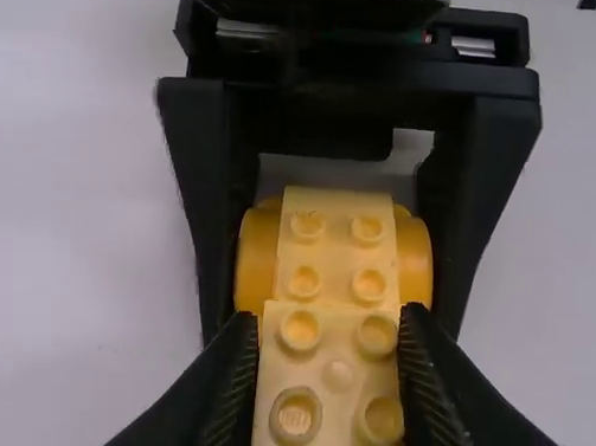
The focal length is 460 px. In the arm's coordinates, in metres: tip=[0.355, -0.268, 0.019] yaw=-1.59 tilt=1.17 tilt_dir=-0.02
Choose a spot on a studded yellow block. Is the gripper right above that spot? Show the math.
Studded yellow block: pixel (337, 370)
Spot straight below the gripper: (328, 348)
Gap right in the image: about 0.001 m
Gap up in the image: about -0.005 m
Image right, in the arm's axes = (cos(yaw), sin(yaw)) = (cos(-1.59), sin(-1.59)) = (-0.019, -1.000)
Image up, in the arm's axes = (-sin(yaw), cos(yaw)) = (1.000, -0.019)
Move = gap right * image right + gap up * image up = 0.001 * (-0.019, -1.000) + (-0.005) * (1.000, -0.019) = (-0.005, -0.001) m
New position = tip + move = (0.355, -0.268) + (-0.005, -0.001) = (0.350, -0.269) m
Length of the move = sqrt((-0.005)^2 + (-0.001)^2) = 0.005 m
Lined up (within 0.02 m)? 0.005 < 0.02, so yes
